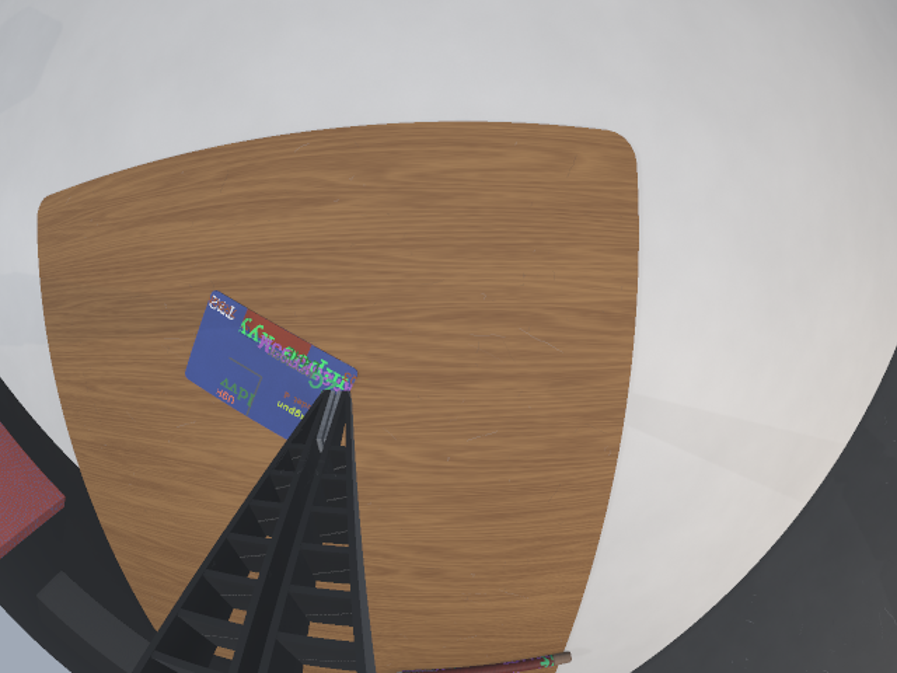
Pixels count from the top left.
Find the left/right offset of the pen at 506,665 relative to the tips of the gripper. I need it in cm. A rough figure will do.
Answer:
right 10 cm
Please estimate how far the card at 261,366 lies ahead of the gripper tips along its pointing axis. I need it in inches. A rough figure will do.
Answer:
2 in
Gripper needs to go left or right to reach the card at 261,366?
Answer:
left
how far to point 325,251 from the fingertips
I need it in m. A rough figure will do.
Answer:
0.07 m
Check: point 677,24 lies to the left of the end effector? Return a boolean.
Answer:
false
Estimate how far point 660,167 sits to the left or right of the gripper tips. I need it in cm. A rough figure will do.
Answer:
right 15 cm
